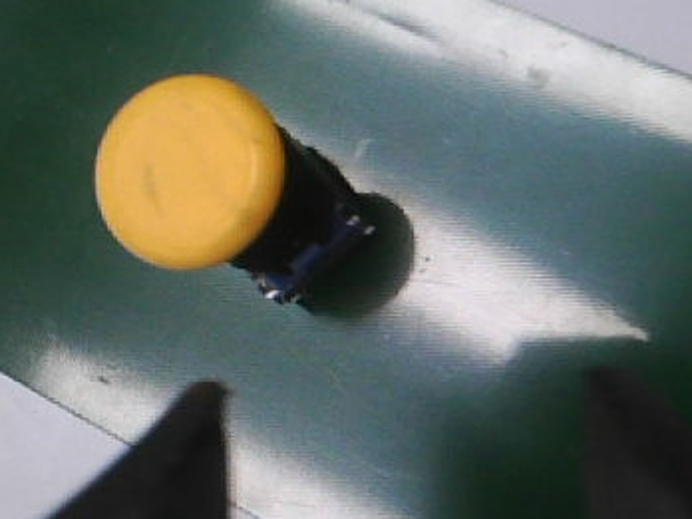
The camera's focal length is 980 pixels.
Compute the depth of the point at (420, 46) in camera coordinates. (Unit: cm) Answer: 25.7 centimetres
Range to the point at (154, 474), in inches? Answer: 3.7 inches
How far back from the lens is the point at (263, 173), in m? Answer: 0.166 metres
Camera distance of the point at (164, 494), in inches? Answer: 3.6 inches
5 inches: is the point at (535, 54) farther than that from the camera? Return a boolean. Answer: true
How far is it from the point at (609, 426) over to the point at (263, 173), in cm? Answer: 8.2 centimetres
